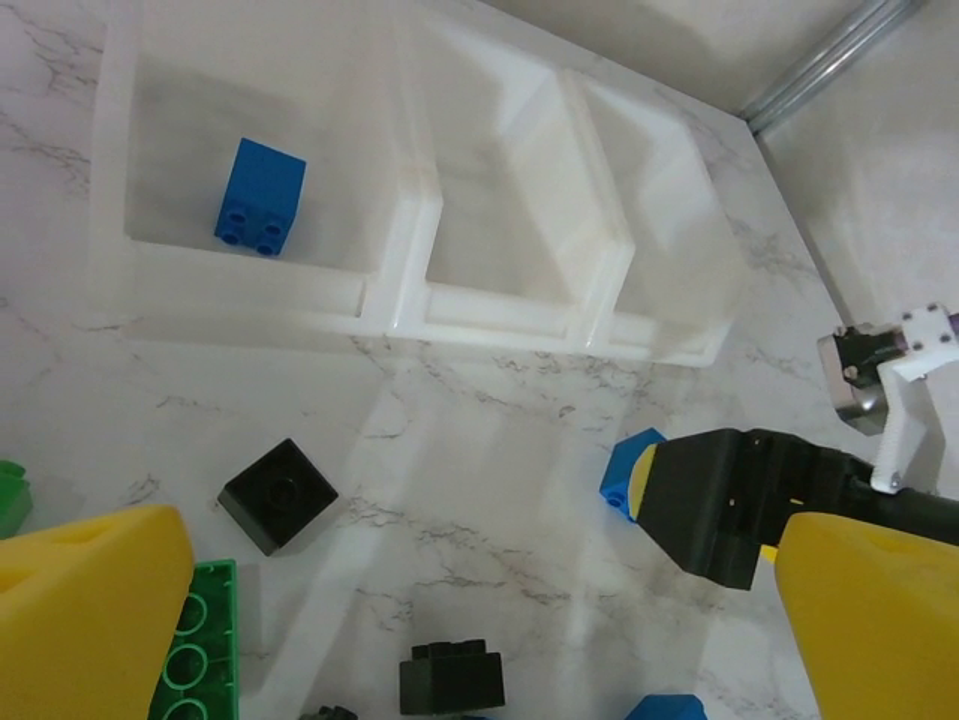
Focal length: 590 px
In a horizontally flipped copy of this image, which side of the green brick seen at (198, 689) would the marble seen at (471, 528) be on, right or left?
Left
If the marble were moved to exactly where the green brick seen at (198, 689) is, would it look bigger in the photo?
Yes
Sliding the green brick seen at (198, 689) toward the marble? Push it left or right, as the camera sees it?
Right
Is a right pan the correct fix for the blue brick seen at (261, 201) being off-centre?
No
